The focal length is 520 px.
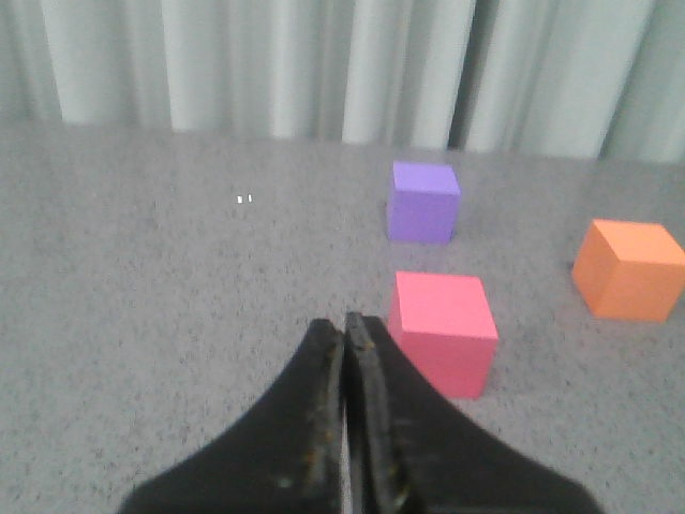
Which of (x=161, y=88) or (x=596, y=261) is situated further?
(x=161, y=88)

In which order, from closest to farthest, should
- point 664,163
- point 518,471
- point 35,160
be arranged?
point 518,471 → point 35,160 → point 664,163

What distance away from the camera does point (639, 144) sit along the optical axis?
74.6 cm

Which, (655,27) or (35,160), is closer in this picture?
(35,160)

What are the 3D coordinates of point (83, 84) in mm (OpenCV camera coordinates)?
(-331, -221, 668)

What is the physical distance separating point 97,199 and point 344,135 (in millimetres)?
326

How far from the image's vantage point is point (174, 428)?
328 mm

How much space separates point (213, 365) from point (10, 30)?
1.853ft

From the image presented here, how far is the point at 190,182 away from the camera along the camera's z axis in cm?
57.5

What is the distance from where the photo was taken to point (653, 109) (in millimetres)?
717

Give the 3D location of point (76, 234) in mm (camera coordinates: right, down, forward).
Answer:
(-243, -21, 483)

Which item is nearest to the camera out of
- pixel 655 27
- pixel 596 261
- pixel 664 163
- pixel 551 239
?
pixel 596 261

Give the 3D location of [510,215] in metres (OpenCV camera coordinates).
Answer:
(0.181, -0.045, 0.566)

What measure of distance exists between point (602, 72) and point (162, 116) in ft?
1.895

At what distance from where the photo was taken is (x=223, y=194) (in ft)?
1.838

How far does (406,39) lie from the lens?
25.70 inches

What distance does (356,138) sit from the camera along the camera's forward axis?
0.709 metres

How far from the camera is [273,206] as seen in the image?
1.794 feet

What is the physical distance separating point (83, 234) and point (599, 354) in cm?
44.9

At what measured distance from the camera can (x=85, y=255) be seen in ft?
1.502

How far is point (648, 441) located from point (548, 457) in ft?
0.231

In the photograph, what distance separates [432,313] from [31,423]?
0.829 ft

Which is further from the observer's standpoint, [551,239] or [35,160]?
[35,160]
